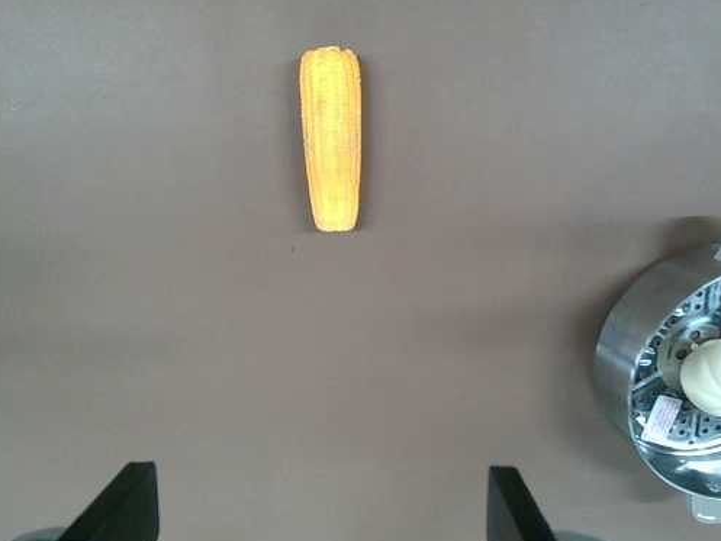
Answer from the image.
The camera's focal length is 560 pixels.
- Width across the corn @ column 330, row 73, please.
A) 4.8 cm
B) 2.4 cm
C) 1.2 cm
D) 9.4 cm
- A) 4.8 cm
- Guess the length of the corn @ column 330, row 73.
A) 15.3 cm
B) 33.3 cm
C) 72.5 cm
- A) 15.3 cm
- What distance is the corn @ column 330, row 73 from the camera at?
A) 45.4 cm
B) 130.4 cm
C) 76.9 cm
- A) 45.4 cm
